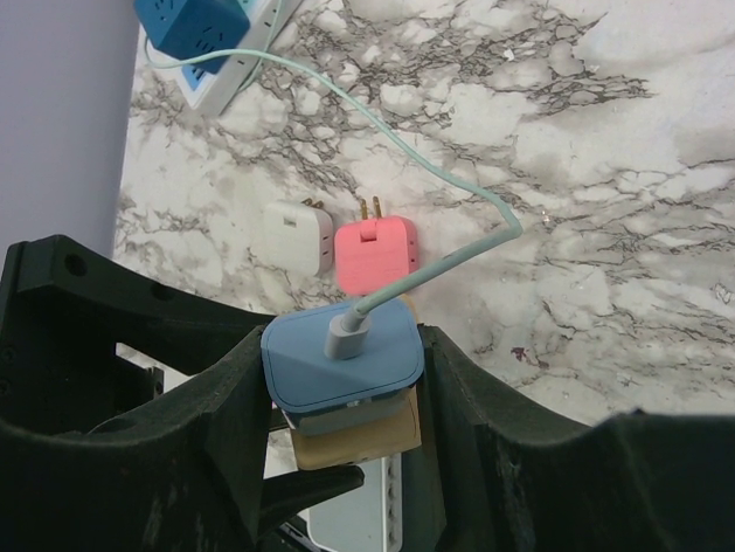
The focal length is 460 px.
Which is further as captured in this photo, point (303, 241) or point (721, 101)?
point (303, 241)

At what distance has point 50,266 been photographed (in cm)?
14.2

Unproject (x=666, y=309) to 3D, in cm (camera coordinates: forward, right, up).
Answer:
(25.2, 16.8, -1.9)

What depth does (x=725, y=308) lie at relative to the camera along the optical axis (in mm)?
237

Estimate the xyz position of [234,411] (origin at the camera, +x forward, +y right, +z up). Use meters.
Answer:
(0.092, -0.027, -0.027)

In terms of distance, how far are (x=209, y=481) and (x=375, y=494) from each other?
25.6 centimetres

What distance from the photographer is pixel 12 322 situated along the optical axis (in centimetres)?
13.8

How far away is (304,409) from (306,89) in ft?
1.124

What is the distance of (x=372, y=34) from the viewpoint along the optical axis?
36.0 cm

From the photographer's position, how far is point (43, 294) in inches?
5.65

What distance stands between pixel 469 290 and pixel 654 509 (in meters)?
0.291

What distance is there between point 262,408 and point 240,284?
35.0 centimetres

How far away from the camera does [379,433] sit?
0.158 m

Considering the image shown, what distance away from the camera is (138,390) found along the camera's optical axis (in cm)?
20.1

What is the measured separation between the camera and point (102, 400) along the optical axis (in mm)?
165

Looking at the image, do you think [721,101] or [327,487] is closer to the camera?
[327,487]

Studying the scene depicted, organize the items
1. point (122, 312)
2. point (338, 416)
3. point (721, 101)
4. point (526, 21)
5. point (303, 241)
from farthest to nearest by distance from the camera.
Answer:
1. point (303, 241)
2. point (526, 21)
3. point (721, 101)
4. point (122, 312)
5. point (338, 416)

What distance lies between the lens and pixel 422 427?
0.142 meters

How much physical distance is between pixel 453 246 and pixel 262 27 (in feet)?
0.849

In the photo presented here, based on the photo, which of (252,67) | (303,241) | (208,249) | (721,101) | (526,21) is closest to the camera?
(721,101)

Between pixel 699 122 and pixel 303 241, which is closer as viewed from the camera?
pixel 699 122

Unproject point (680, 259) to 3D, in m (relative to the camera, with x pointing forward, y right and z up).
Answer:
(0.248, 0.173, 0.009)

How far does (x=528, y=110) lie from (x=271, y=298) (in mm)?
266
